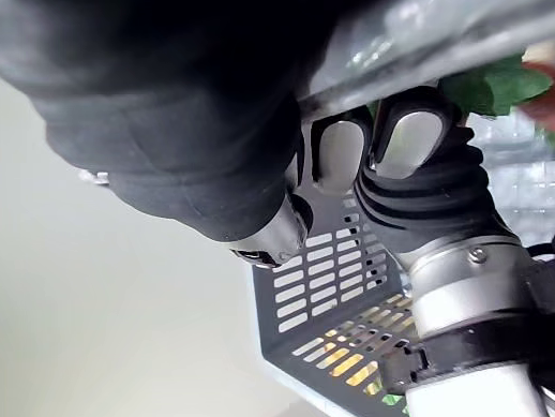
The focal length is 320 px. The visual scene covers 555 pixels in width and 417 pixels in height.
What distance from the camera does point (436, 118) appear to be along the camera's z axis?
0.096 metres

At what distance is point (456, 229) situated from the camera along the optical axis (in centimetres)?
15.1

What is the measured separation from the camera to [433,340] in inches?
5.35

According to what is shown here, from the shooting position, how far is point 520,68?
0.430ft

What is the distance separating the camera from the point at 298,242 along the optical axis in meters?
0.122

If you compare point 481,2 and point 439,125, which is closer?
point 481,2

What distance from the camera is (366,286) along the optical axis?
0.392 m

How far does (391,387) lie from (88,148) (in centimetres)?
15.2

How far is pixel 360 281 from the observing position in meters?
0.390

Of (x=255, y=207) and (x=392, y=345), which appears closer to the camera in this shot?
(x=255, y=207)

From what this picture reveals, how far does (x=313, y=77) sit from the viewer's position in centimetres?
6.9

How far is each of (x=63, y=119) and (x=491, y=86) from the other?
0.150 metres

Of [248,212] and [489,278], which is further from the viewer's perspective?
[489,278]

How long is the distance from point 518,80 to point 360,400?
0.248 m

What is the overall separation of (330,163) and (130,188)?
0.200 ft

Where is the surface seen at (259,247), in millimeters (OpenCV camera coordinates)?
(-6, 13, 107)

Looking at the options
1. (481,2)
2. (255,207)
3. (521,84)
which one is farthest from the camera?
(521,84)

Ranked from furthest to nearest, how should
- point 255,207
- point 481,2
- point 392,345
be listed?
point 392,345, point 255,207, point 481,2

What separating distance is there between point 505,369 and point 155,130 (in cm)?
13.6

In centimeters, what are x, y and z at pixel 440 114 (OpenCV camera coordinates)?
(4.8, -2.8, 9.6)

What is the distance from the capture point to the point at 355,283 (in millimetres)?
385

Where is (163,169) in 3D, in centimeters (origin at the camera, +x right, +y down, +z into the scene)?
(-2.3, -0.8, 6.7)
